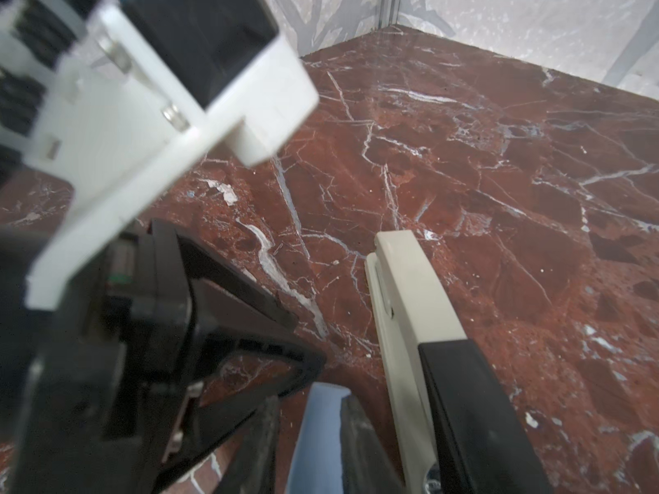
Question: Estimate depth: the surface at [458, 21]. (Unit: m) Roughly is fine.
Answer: 0.51m.

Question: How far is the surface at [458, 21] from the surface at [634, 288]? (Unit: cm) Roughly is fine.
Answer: 50cm.

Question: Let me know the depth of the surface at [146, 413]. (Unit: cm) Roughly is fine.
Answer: 7cm.

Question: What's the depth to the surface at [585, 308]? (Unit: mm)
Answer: 196mm.

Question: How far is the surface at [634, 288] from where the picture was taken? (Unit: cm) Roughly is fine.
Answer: 21cm.

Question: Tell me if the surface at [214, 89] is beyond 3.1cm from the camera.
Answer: Yes.

